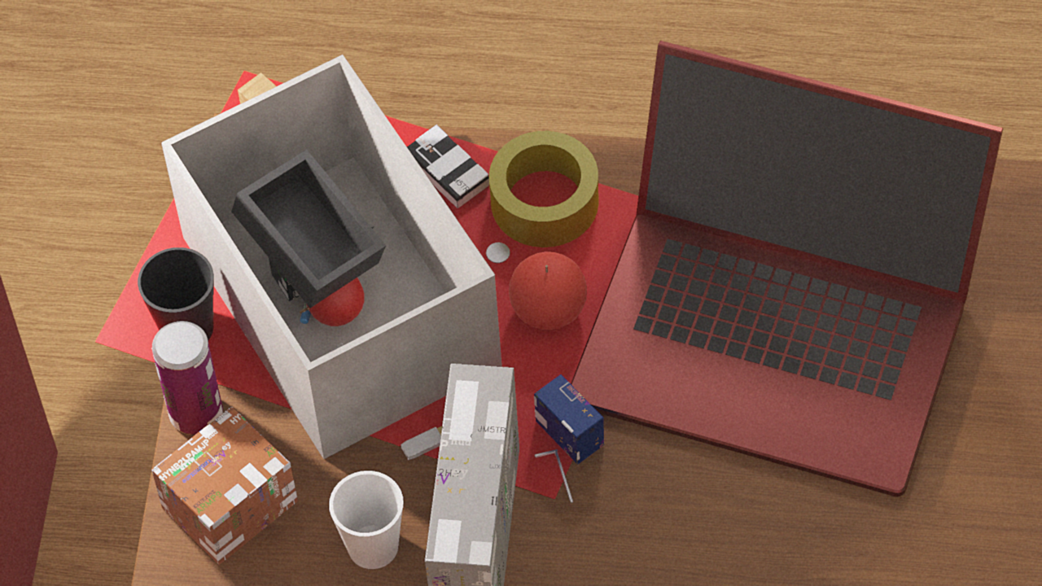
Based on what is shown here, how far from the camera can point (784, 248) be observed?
3.215 metres

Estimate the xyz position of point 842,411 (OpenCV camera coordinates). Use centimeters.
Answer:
(31.1, 11.5, 312.1)

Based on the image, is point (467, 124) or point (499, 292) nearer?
point (499, 292)

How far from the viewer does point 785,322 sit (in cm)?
317.5

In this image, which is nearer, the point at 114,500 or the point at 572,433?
the point at 572,433

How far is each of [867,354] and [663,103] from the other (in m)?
0.316

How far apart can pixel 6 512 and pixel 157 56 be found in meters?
0.822

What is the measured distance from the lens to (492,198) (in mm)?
3239

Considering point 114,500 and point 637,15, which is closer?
point 114,500

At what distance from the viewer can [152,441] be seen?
405.1 centimetres

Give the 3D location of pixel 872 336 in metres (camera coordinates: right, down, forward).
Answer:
(0.345, 0.043, 3.164)

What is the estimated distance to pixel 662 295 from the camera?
10.487ft

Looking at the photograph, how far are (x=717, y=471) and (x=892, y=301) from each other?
0.254 metres

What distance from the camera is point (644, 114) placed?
428.8 cm

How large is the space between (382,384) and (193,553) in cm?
24.3

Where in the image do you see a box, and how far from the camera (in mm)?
(475, 479), 2931 mm

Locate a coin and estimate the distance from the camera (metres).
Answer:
(497, 252), 3.243 metres

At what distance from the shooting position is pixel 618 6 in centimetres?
438.4

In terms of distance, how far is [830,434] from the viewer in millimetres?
3108
